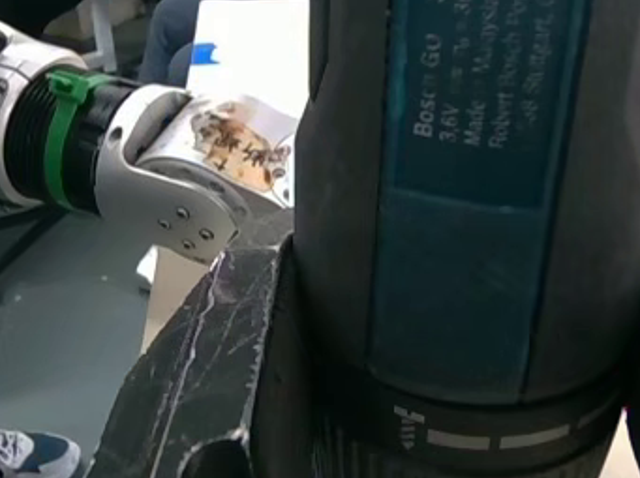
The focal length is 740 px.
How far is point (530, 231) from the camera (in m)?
0.063
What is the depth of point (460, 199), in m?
0.063
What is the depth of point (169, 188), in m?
0.266
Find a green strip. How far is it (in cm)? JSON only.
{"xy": [74, 89], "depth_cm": 27.4}
